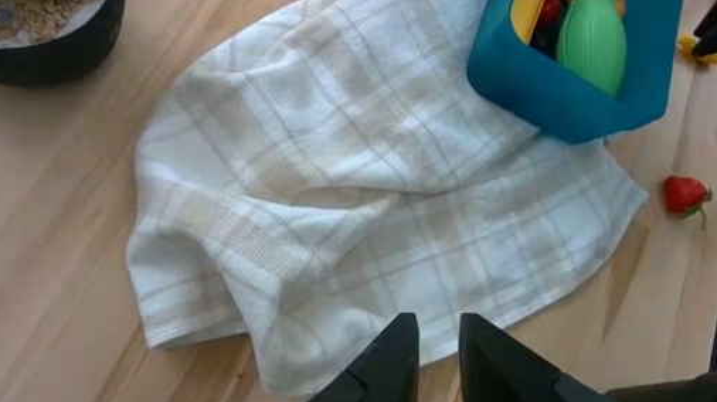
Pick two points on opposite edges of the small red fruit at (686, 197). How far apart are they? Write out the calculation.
Actual size ≈ 3.4 cm
Endpoints: (679, 215), (695, 179)
Size in pixels = √((695 − 679)² + (215 − 179)²) = 39 px
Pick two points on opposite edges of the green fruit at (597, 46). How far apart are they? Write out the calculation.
Actual size ≈ 4.7 cm
Endpoints: (557, 46), (625, 46)
Size in pixels = 625 − 557 = 68 px
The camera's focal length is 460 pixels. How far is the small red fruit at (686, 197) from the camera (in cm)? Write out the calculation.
Depth = focal length × actual size ÷ size in pixels = 460 × 3.4 ÷ 39 = 40.1 cm
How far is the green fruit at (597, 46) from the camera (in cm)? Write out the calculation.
Depth = focal length × actual size ÷ size in pixels = 460 × 4.7 ÷ 68 = 31.8 cm
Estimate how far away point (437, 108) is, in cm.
30.2
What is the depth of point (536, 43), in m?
0.355
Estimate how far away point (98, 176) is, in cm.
23.8
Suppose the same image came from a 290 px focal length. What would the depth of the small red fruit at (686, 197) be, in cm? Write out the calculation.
Depth = focal length × actual size ÷ size in pixels = 290 × 3.4 ÷ 39 = 25.3 cm
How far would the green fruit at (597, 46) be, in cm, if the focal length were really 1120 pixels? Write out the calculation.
Depth = focal length × actual size ÷ size in pixels = 1120 × 4.7 ÷ 68 = 77.4 cm
